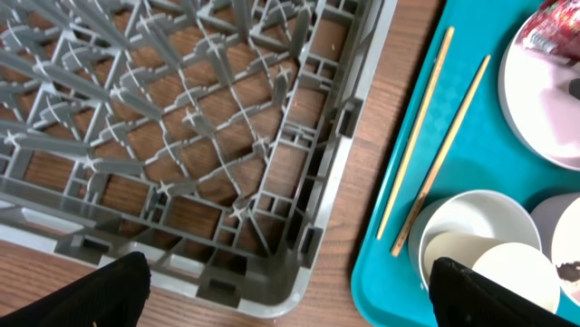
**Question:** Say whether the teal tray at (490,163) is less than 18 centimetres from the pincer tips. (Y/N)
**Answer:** N

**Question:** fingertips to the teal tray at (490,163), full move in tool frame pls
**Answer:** right by 22.0 centimetres / down by 6.7 centimetres / forward by 21.9 centimetres

